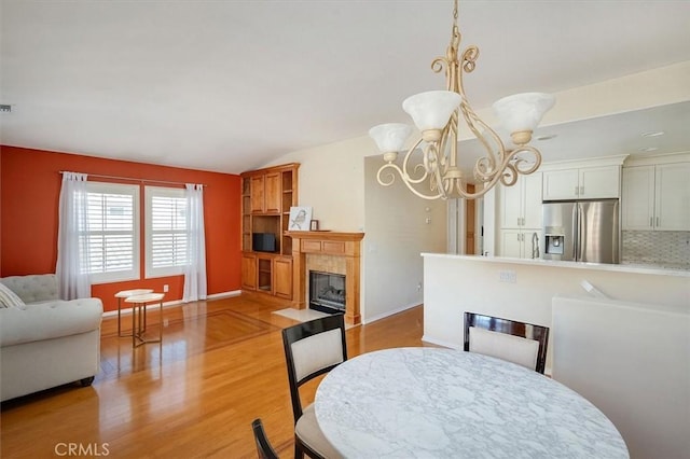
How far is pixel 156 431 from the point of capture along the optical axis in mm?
2180

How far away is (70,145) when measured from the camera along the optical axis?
439cm

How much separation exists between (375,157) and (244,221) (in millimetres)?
3404

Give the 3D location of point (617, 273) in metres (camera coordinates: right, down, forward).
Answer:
(2.29, 0.37, 2.69)

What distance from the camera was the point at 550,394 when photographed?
128 cm

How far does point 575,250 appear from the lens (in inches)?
175

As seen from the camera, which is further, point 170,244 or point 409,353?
point 170,244

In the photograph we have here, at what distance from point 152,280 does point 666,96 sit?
264 inches

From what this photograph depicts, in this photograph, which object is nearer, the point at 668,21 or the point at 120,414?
the point at 668,21

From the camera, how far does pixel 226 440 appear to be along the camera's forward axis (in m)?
2.10

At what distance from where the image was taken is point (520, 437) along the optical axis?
1.02 m

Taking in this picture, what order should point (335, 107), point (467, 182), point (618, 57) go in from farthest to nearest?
point (467, 182), point (335, 107), point (618, 57)

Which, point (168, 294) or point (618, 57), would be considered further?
point (168, 294)

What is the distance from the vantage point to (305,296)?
5.37 meters

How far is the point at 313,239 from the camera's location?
5.05 metres

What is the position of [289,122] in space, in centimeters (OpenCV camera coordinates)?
(-69, -133, 397)

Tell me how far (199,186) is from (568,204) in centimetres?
600

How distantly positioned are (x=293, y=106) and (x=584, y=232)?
4173mm

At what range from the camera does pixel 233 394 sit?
8.71ft

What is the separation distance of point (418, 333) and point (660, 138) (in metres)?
3.42

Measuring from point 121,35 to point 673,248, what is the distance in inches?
250

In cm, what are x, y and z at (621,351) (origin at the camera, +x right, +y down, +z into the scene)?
(156, 69, 180)

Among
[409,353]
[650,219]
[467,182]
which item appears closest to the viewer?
[409,353]
